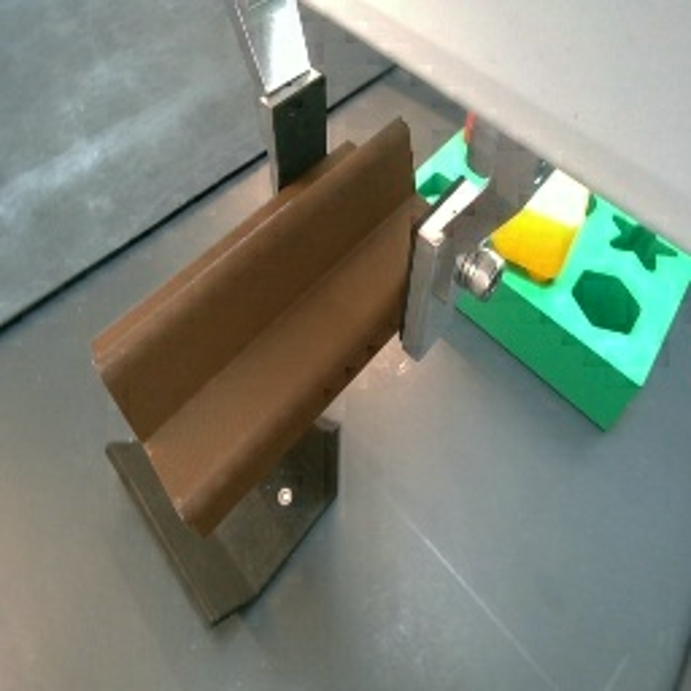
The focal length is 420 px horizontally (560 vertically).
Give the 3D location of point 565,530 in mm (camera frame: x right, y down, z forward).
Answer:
(162, 99, 297)

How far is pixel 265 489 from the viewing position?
300mm

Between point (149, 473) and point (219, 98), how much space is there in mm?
331

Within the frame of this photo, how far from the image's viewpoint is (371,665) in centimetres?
25.7

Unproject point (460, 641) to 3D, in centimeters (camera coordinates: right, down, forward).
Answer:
(7.7, 14.0, 26.3)

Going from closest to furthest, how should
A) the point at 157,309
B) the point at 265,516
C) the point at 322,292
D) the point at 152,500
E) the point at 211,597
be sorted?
the point at 157,309 < the point at 322,292 < the point at 211,597 < the point at 152,500 < the point at 265,516

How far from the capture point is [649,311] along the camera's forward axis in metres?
0.33

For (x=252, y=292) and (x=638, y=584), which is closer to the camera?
(x=252, y=292)

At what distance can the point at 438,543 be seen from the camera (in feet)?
0.96

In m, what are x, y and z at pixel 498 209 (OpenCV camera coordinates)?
(0.040, -0.026, 0.105)

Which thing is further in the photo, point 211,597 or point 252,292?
point 211,597

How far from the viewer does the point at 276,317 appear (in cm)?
13.5

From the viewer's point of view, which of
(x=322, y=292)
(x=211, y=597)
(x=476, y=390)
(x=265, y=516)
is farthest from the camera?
(x=476, y=390)

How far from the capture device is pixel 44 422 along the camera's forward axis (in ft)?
1.09

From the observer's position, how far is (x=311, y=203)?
133 mm

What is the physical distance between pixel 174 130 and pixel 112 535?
0.31 m

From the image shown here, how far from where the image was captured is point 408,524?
11.73 inches

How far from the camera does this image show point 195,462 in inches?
4.52

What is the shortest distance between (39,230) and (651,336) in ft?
1.71

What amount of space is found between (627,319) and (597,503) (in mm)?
120

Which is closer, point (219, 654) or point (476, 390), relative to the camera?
point (219, 654)

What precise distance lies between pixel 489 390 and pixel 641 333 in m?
0.12

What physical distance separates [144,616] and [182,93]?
0.39 m
